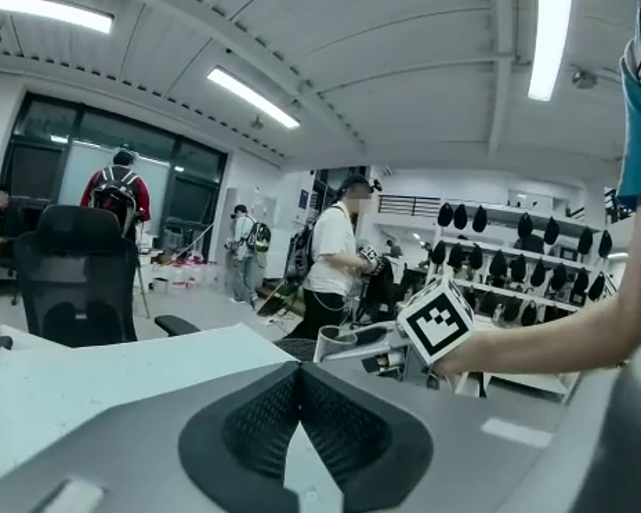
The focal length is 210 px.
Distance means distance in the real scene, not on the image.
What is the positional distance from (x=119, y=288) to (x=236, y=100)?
9.273ft

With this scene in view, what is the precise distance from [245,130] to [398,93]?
2510 millimetres

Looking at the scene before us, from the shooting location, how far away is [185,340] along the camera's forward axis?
0.480m

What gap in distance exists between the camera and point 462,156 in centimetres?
250.3

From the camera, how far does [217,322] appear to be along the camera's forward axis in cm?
217.5

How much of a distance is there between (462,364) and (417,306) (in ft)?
0.334

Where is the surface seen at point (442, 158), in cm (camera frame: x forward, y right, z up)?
(264.0, 175.8, 138.8)

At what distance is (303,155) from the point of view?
393.5 cm

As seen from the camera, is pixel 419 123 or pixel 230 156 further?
pixel 230 156

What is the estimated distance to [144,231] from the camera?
2.323m

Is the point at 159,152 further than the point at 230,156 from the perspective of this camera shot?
No

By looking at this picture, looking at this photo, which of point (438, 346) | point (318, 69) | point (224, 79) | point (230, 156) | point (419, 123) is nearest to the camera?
point (438, 346)

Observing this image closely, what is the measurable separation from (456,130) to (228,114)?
320.6 cm

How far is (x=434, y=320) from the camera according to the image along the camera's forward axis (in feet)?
0.676

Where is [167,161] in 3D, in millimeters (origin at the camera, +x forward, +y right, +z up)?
(2706, -2452, 1595)

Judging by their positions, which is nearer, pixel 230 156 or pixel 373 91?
pixel 373 91

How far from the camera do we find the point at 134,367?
0.312 m

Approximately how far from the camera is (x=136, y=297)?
2025 mm

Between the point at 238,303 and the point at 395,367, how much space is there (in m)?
3.044

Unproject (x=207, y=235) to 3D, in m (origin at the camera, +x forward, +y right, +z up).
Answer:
(3.499, -2.071, 0.396)

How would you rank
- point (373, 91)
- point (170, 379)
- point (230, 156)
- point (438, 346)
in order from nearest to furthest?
1. point (438, 346)
2. point (170, 379)
3. point (373, 91)
4. point (230, 156)

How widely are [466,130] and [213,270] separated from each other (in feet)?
13.874

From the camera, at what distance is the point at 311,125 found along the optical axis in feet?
9.212
